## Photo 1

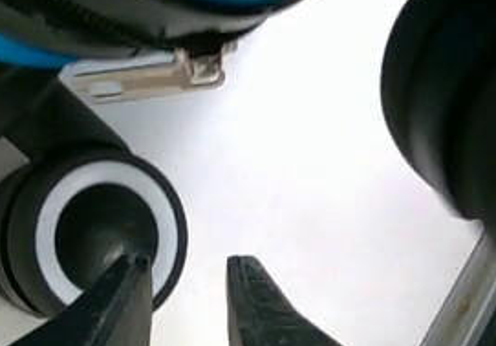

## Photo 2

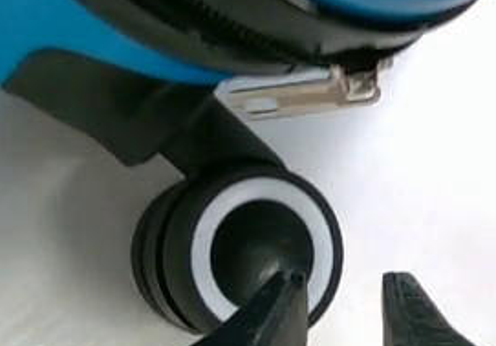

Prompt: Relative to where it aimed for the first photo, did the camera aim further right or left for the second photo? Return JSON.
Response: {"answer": "left"}

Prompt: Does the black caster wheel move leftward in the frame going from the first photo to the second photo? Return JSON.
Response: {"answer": "no"}

